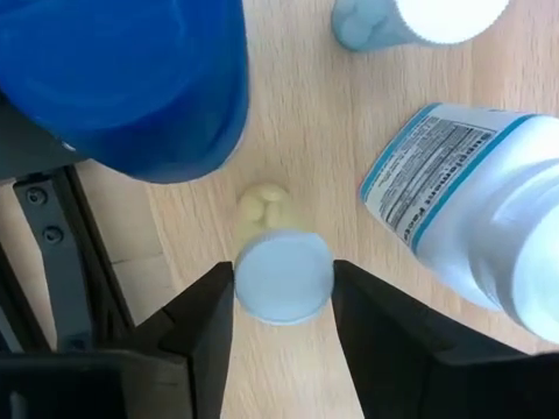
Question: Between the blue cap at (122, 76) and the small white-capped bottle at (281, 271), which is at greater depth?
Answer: the small white-capped bottle

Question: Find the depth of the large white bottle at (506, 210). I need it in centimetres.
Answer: 8.9 centimetres

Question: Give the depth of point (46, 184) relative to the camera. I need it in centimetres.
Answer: 16.3 centimetres

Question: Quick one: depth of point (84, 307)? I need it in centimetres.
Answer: 17.3 centimetres

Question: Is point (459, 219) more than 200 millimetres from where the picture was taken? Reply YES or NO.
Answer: NO

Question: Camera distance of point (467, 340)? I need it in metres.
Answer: 0.064 metres

